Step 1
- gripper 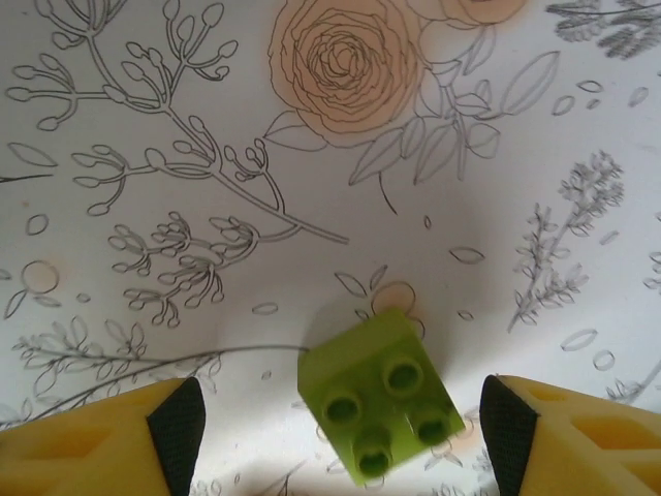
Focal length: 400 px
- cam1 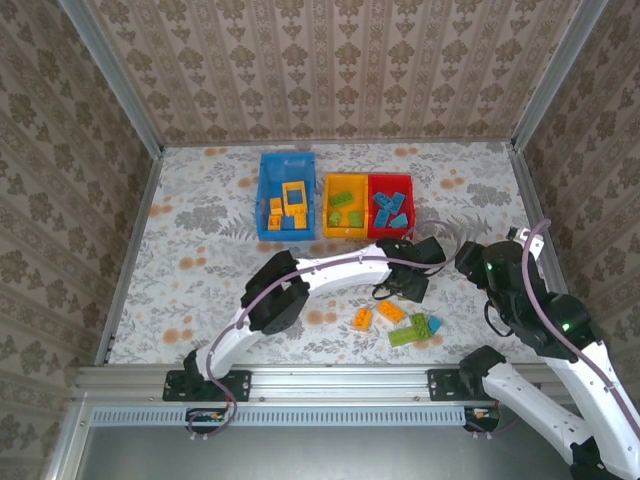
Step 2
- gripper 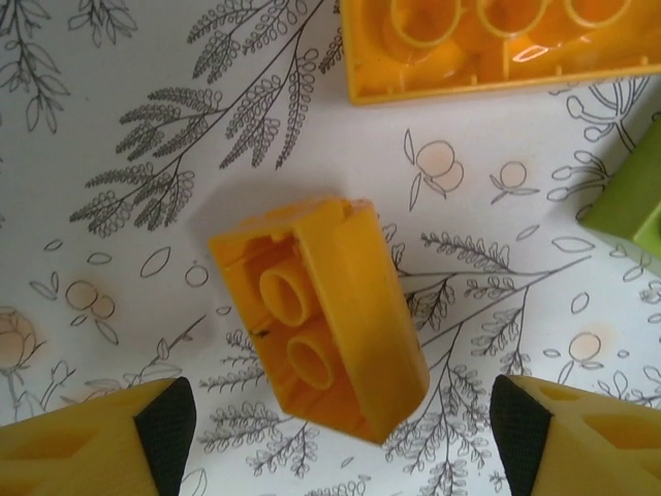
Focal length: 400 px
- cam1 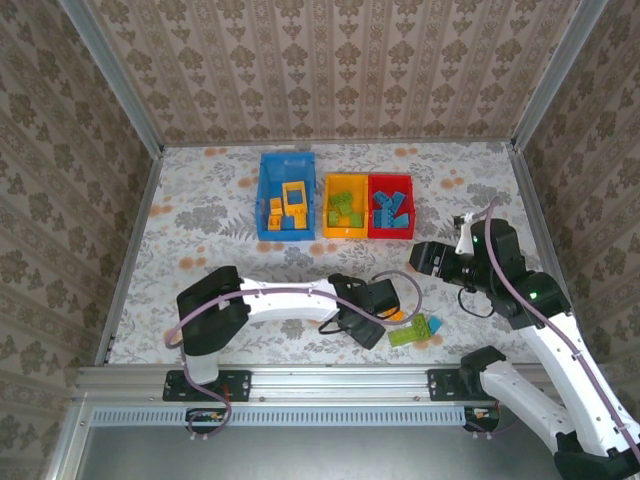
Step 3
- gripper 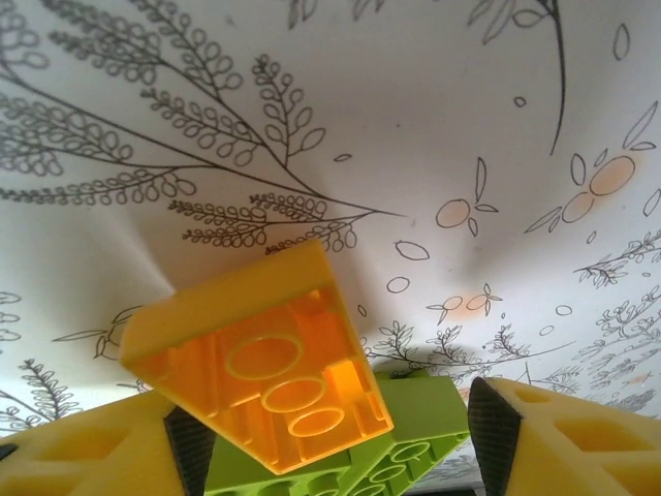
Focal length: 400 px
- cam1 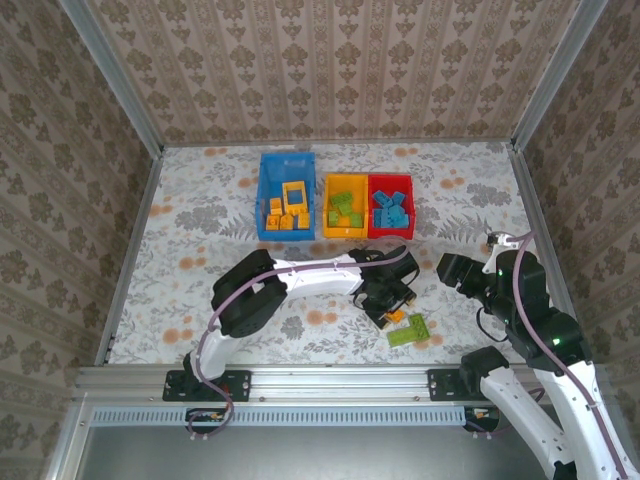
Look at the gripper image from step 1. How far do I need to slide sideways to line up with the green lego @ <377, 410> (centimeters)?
right by 0.9cm
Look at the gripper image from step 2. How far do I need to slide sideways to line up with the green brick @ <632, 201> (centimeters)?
right by 6.7cm
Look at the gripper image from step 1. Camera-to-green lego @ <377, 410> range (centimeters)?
9.6cm
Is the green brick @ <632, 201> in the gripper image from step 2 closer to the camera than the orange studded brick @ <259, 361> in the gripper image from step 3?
nope
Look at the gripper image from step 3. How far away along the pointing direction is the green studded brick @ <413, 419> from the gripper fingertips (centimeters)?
1.5cm
